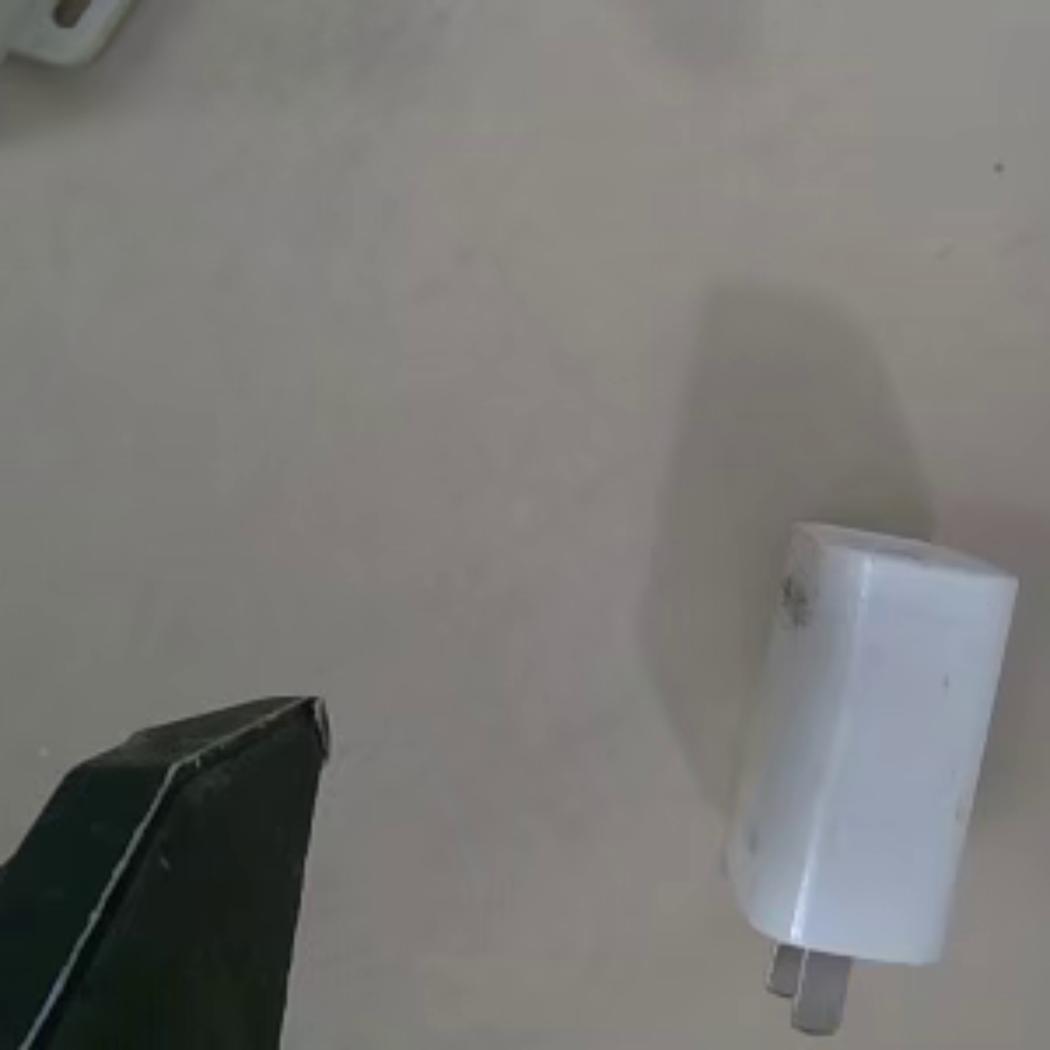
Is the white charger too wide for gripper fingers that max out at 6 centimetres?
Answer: nope
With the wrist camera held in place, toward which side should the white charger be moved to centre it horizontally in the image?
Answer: left
